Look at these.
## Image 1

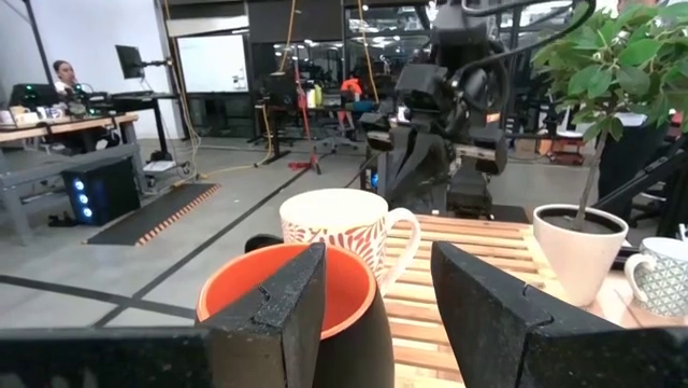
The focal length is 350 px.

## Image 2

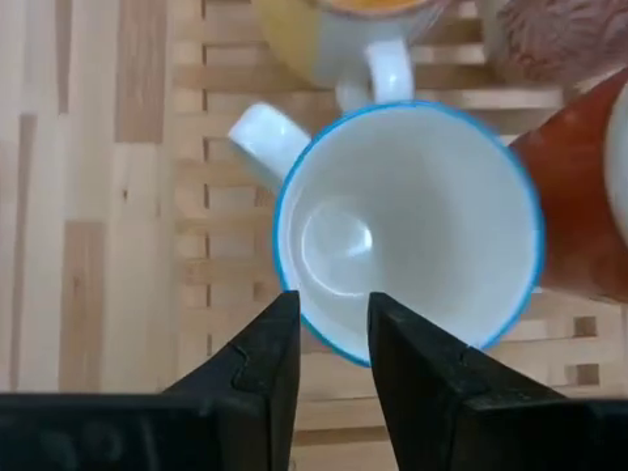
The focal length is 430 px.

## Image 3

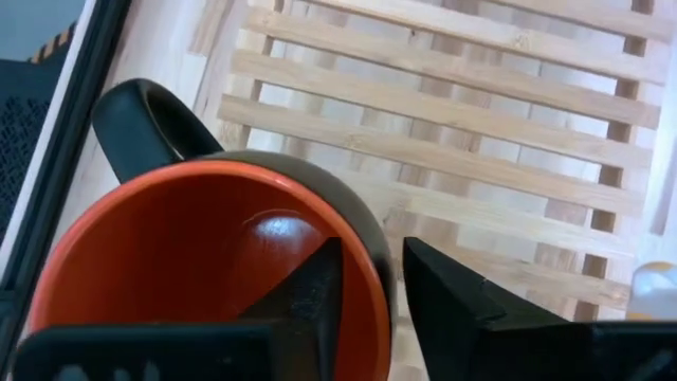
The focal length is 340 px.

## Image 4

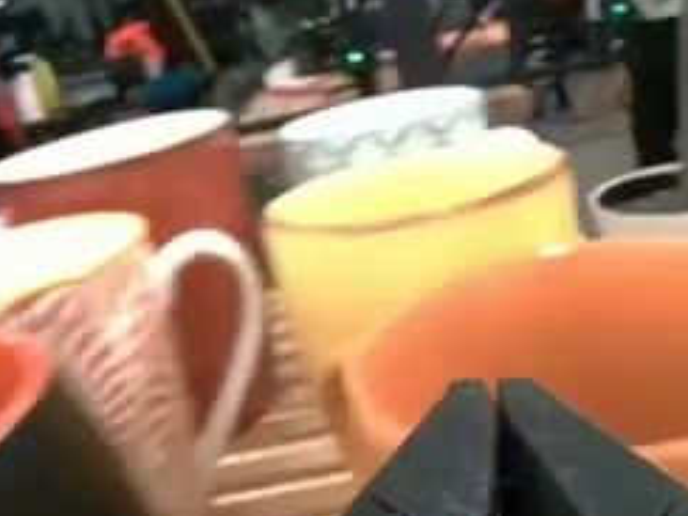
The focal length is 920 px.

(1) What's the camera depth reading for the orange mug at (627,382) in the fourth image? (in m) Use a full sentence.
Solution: Along the camera's viewing axis, the orange mug at (627,382) in the fourth image is 0.18 metres out.
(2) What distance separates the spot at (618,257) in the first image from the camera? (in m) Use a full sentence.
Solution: The camera sees the spot at (618,257) in the first image at a depth of 0.71 metres.
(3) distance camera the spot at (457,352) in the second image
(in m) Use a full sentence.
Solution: The estimated depth of the spot at (457,352) in the second image from the camera is 0.07 metres.
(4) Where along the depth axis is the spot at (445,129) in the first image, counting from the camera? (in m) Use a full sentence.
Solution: The spot at (445,129) in the first image lies at roughly 0.41 metres from the camera.
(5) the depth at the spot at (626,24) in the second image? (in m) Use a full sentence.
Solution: The camera's distance to the spot at (626,24) in the second image comes out to 0.17 metres.
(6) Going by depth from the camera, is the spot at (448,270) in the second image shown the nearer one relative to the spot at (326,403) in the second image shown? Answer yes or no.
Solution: yes
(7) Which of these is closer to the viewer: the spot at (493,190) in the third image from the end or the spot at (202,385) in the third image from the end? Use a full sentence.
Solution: Of the spot at (493,190) in the third image from the end and the spot at (202,385) in the third image from the end, the one in front from the camera's view is the spot at (202,385) in the third image from the end.
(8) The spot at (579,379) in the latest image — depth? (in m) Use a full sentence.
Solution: The spot at (579,379) in the latest image sits 0.19 metres from the camera.
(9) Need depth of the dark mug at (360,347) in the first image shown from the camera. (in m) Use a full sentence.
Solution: Looking through the camera, the dark mug at (360,347) in the first image shown is about 0.15 metres away.
